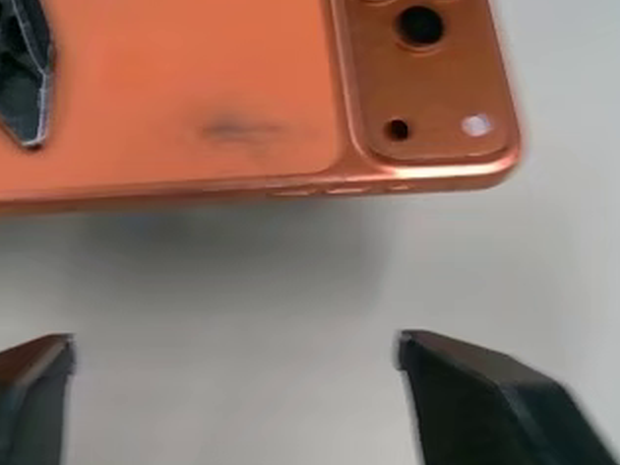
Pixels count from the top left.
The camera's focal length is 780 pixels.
1. the depth at pixel (567, 464) (inches)? Just the number.
2.8
2. What is the distance between the camera and pixel (483, 355) (inches)? Just the number.
3.7
3. How far back from the lens is pixel (178, 93) (inches)? Just the number.
8.0
